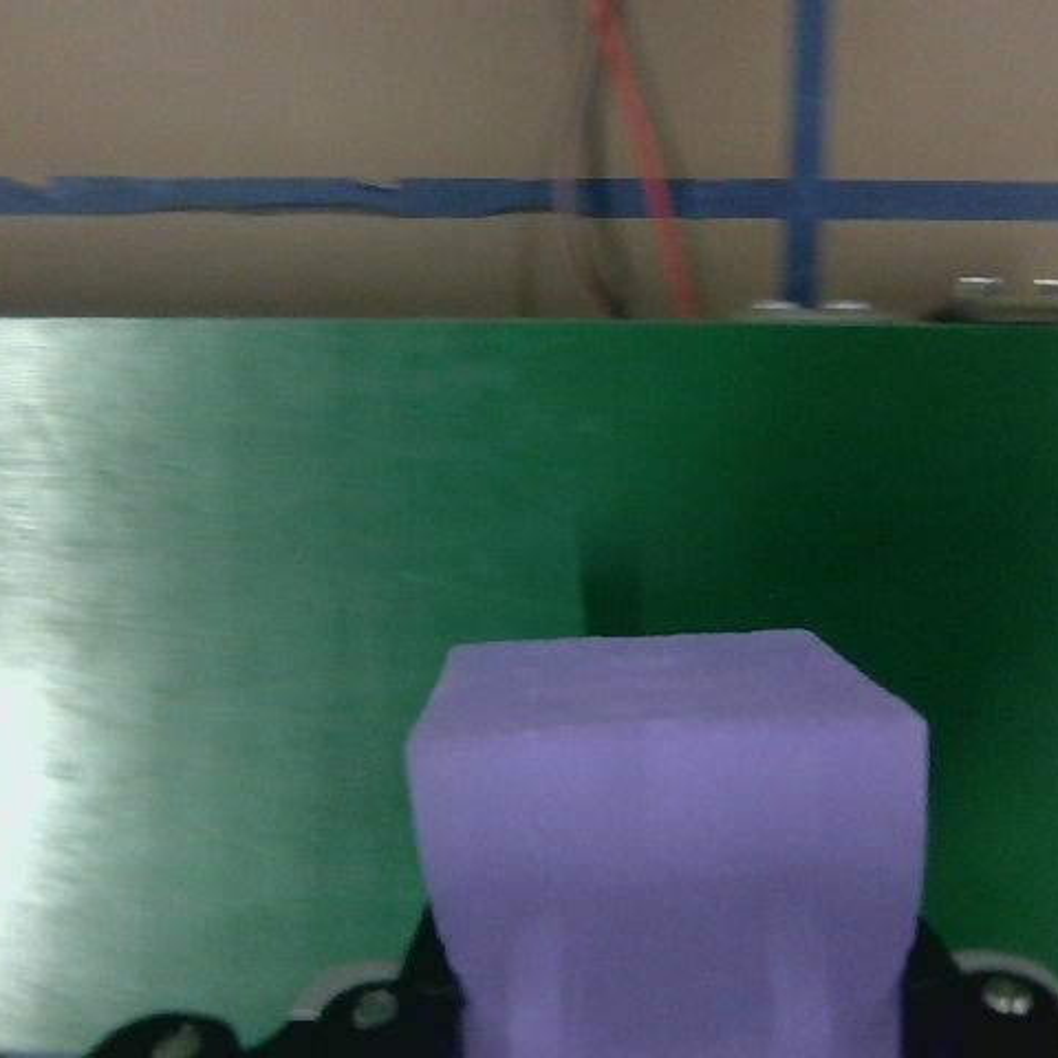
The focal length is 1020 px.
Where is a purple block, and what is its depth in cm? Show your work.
Pixel: (671, 825)
Opposite edges: (419, 844), (924, 844)
Span in pixels = 924 - 419 = 505 px
True span: about 5.9 cm
Depth = focal length * true span / span in pixels = 1020 * 5.9 / 505 = 11.9 cm
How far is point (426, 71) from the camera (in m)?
0.255
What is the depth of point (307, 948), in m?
0.203
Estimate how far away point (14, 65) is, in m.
0.256
